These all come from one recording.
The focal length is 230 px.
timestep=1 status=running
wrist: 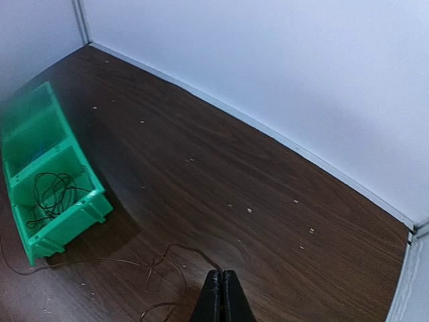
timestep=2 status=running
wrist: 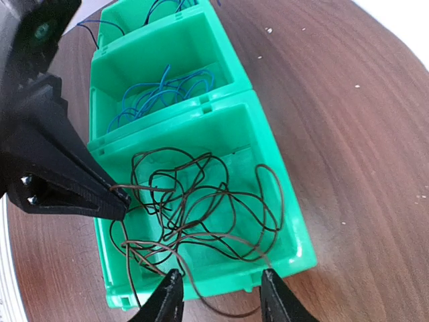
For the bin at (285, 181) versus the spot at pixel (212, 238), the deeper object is the spot at pixel (212, 238).
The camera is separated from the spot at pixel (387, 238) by 165 mm.
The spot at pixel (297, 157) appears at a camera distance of 211 mm.
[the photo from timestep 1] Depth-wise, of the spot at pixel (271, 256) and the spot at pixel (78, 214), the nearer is the spot at pixel (78, 214).
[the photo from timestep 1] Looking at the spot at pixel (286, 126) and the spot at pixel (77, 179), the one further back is the spot at pixel (286, 126).
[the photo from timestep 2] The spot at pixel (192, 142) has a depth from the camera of 179 mm.
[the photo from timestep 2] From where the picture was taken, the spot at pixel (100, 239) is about 177 mm away.
